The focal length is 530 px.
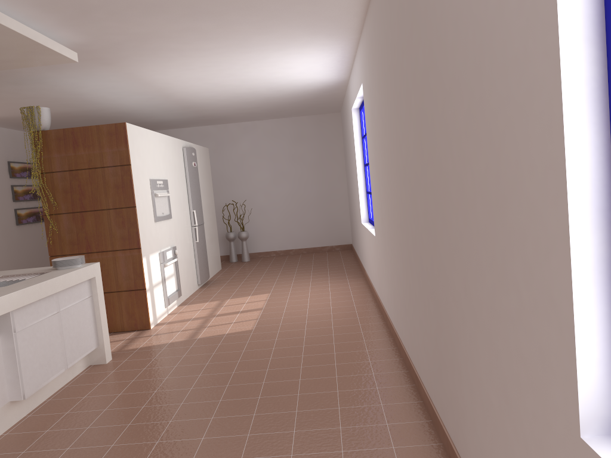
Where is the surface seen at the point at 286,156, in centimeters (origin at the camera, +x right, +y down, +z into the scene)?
(-35, -132, 965)

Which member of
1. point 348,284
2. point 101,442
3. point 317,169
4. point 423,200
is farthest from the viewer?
point 317,169

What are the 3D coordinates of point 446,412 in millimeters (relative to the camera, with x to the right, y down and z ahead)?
(627, 822, 2362)

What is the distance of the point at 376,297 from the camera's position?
5.39 m

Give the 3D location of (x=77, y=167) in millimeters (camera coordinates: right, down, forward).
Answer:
(-2169, -587, 5029)

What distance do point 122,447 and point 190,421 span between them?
1.26ft

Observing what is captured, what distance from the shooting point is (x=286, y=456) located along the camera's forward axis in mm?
2474

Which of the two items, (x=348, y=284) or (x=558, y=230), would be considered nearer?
(x=558, y=230)

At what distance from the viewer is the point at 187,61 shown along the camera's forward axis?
493cm

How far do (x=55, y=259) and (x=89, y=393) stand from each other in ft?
3.63

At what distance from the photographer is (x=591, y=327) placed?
1.02 m

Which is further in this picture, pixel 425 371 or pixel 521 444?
pixel 425 371

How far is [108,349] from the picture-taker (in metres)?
4.24

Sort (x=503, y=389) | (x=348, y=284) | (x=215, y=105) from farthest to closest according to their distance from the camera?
(x=215, y=105)
(x=348, y=284)
(x=503, y=389)

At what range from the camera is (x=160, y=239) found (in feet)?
18.8

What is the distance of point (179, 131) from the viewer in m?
9.67

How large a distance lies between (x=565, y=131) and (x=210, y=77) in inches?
203

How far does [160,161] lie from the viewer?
5.95 m

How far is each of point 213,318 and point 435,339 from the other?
330cm

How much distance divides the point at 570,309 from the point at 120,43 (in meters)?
4.04

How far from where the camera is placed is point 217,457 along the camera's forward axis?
252 centimetres

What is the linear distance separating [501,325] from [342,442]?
138 centimetres
